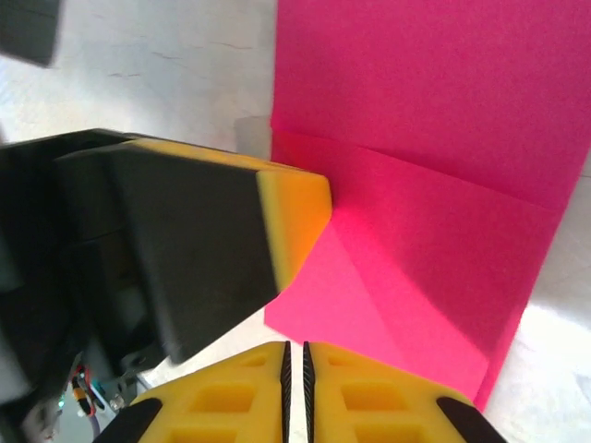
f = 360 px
the paper at pixel (425, 111) depth (from camera)	10.3 cm
the spot at pixel (271, 179) z-depth	9.4 cm
deeper of the spot at pixel (520, 117) and the spot at pixel (436, 353)	the spot at pixel (436, 353)
farther item, the spot at pixel (105, 250) vs the spot at pixel (337, 394)	the spot at pixel (105, 250)
